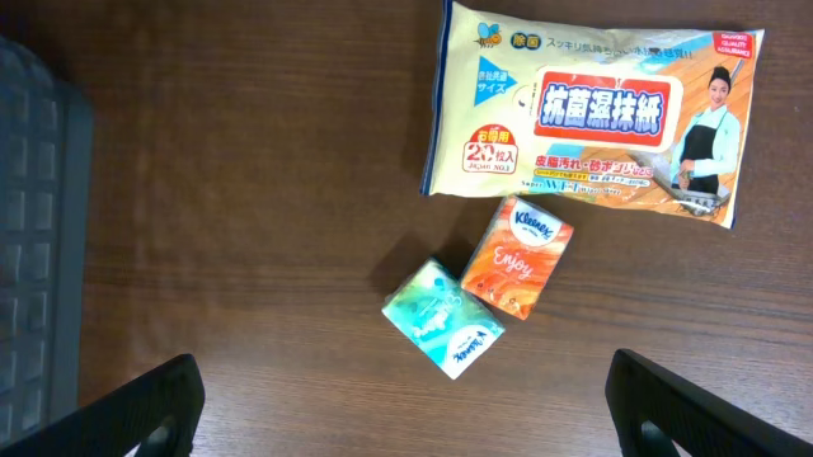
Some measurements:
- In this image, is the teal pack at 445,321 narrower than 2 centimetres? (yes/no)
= No
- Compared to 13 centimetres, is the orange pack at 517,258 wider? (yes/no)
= No
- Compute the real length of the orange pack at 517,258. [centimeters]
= 7.5
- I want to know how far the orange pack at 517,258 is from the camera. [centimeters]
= 28.8
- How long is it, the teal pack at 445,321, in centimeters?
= 7.3
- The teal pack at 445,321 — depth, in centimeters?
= 29.3
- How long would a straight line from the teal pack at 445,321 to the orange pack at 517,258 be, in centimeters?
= 6.8
